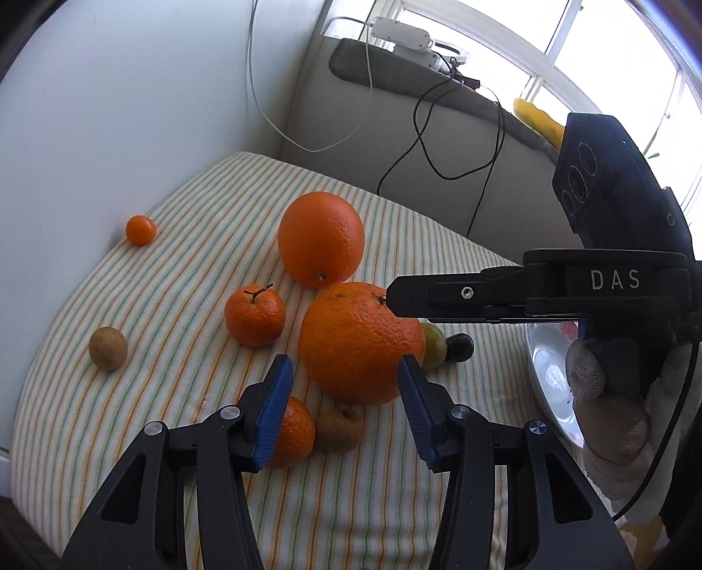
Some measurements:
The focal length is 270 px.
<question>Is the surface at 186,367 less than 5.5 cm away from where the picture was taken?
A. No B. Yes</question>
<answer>A</answer>
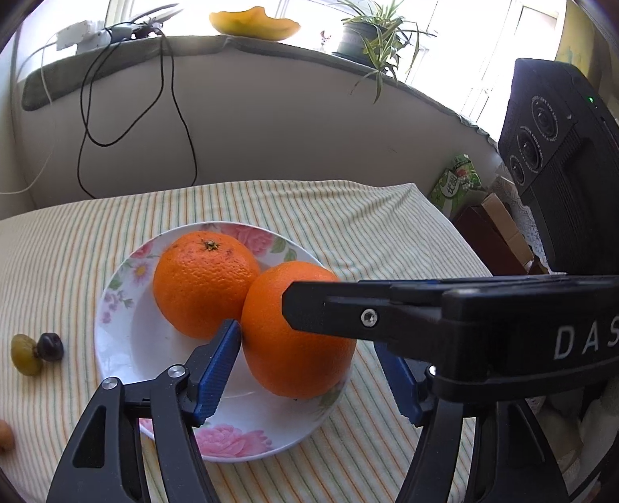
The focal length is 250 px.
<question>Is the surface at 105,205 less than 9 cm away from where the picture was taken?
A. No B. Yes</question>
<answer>A</answer>
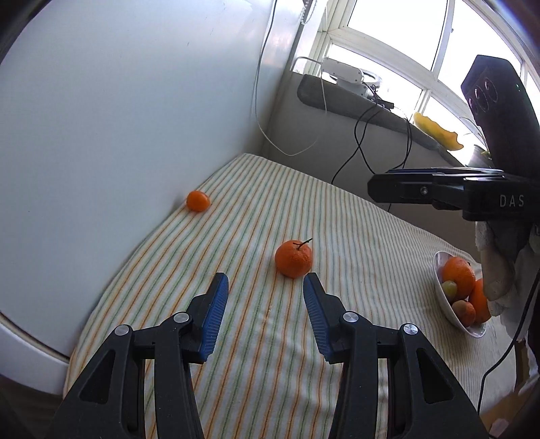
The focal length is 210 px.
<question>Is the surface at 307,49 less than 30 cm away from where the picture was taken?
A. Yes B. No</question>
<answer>B</answer>
